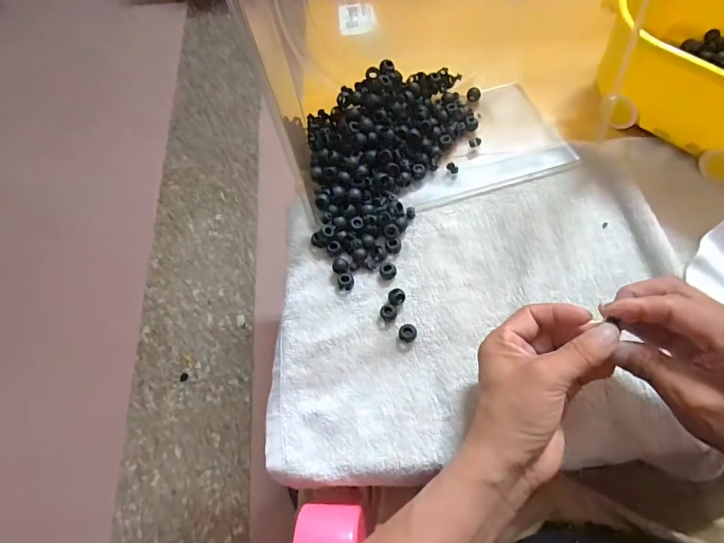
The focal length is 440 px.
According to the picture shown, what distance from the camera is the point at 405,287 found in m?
0.410

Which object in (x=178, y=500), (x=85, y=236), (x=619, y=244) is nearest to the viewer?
(x=619, y=244)

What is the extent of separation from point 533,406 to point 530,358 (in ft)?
0.107

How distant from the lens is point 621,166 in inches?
17.04

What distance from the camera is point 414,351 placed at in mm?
383

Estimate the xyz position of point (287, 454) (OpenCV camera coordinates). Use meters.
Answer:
(-0.059, 0.146, 0.359)

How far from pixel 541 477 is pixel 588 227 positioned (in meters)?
0.245

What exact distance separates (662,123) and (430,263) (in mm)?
275

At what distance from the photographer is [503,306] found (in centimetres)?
39.2

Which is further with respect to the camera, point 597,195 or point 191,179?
point 191,179

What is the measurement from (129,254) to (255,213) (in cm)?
60.1

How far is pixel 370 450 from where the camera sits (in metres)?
0.354

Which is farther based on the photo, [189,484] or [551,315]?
[189,484]

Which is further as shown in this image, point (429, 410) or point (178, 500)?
point (178, 500)

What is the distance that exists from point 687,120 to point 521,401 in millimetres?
336

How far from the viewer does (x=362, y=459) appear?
35.2 centimetres

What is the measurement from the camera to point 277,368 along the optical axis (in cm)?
39.6

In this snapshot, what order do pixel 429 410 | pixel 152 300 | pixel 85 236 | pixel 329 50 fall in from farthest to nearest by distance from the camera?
1. pixel 85 236
2. pixel 152 300
3. pixel 329 50
4. pixel 429 410

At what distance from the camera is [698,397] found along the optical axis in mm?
259

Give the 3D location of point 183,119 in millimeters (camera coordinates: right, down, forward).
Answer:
(-473, -406, 1213)

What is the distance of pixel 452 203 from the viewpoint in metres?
0.446

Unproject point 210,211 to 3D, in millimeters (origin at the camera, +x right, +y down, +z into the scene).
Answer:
(-366, -147, 1106)

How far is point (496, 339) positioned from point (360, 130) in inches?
9.99
